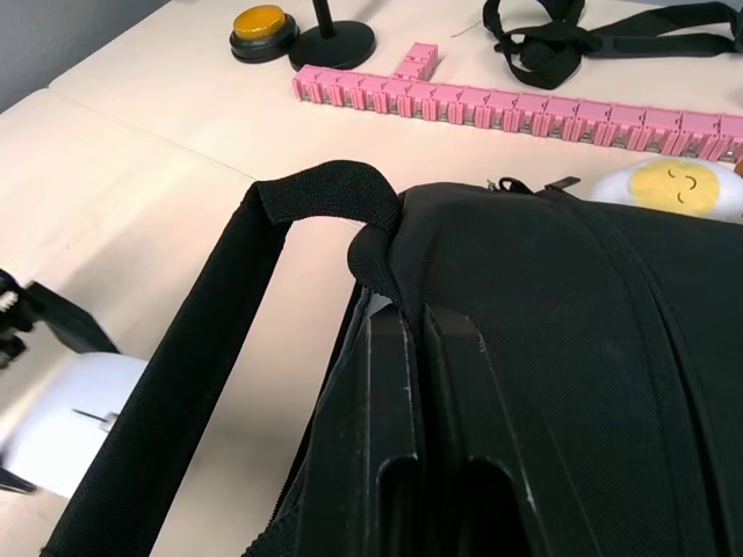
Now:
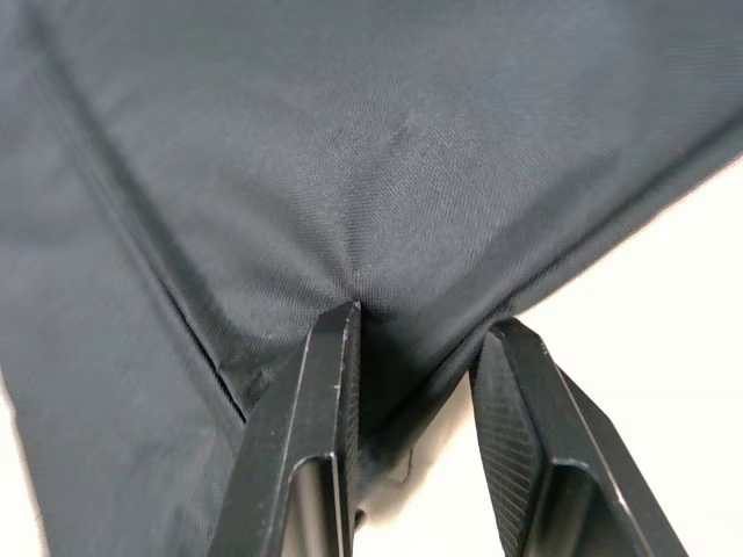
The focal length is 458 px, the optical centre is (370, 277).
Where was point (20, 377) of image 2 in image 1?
out of view
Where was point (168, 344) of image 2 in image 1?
out of view
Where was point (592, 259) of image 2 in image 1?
out of view
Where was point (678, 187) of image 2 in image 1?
out of view
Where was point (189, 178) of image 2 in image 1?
out of view
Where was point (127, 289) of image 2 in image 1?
out of view
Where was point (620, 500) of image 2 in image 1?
on the gripper
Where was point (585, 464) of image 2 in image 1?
on the gripper
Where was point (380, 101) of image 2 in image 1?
out of view
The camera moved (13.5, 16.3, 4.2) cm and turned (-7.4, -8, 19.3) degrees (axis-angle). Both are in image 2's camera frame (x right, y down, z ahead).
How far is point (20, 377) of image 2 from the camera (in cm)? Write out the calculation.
Match in image 1: out of view, so can't triangulate
Estimated depth ~ 12.7 cm
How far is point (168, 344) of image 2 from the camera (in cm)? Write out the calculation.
Match in image 1: out of view, so can't triangulate
Estimated depth ~ 11.2 cm
